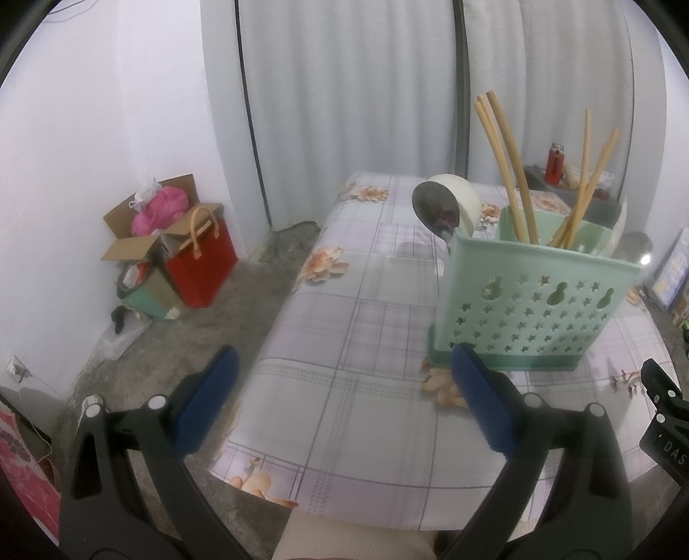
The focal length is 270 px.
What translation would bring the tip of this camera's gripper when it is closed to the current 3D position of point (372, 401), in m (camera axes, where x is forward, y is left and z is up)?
(0.083, -0.024, -0.077)

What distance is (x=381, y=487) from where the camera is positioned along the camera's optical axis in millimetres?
151

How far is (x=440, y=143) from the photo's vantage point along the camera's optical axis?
1012 mm

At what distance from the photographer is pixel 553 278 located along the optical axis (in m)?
0.15

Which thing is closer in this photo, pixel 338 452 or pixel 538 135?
pixel 338 452

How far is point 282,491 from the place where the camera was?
0.487ft

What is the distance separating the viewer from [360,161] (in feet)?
3.76

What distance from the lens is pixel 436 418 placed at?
0.635 feet

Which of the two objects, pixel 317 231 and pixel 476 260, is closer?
pixel 476 260

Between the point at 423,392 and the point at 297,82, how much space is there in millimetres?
1235

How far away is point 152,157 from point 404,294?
4.296 ft

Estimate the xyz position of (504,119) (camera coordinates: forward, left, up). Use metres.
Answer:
(0.103, -0.083, 0.081)

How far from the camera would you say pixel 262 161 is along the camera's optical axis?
120.5 centimetres

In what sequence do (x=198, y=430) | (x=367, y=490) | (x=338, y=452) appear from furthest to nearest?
(x=338, y=452) > (x=367, y=490) > (x=198, y=430)

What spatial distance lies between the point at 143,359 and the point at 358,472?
105.2cm

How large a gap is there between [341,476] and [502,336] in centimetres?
17.5

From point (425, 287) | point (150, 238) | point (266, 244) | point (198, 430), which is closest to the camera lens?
point (198, 430)

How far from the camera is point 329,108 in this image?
1008mm

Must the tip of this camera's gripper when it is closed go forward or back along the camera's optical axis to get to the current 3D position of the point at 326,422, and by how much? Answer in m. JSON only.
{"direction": "forward", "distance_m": 0.068}

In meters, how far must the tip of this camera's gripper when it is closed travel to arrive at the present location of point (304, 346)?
0.15

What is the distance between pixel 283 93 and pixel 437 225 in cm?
116.3

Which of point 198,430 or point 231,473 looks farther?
point 231,473

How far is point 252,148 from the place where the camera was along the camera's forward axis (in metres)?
1.15

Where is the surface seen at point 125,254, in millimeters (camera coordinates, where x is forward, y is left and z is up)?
(794, 892, 78)

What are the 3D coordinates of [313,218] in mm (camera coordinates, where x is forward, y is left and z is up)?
(1418, 176, 305)

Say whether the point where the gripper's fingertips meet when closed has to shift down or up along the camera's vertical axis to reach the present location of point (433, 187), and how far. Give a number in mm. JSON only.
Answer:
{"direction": "up", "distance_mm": 102}

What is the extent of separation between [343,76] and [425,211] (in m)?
1.06
